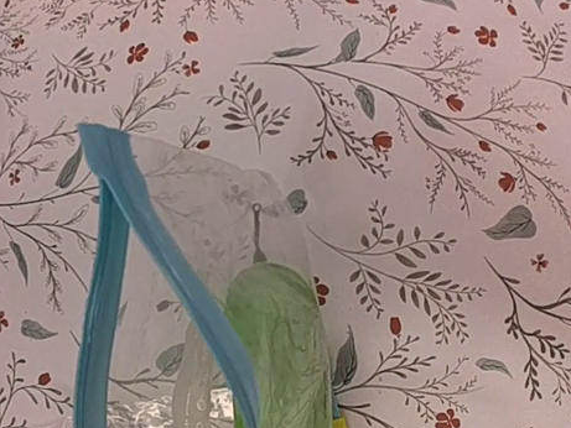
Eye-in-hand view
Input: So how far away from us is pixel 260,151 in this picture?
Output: Pixel 260,151 sits about 24.1 cm away.
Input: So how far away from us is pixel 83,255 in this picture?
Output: Pixel 83,255 sits about 23.9 cm away.
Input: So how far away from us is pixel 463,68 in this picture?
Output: Pixel 463,68 sits about 23.9 cm away.
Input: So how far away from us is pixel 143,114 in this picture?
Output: Pixel 143,114 sits about 25.5 cm away.
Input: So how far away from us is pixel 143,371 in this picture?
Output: Pixel 143,371 sits about 21.6 cm away.
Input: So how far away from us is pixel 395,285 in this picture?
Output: Pixel 395,285 sits about 21.8 cm away.
